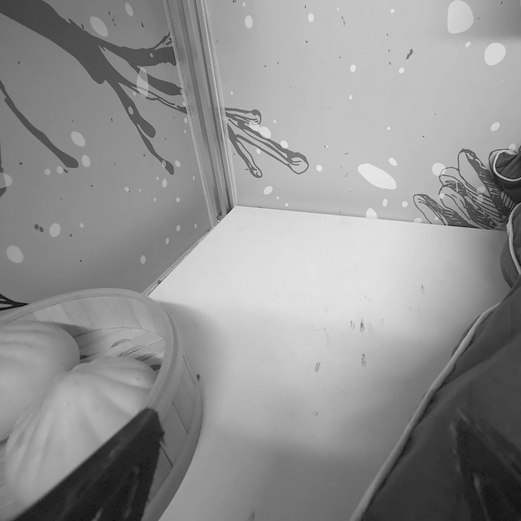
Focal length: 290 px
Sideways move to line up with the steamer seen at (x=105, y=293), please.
Left by 15.8 cm
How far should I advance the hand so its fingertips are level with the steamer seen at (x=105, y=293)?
13.2 cm
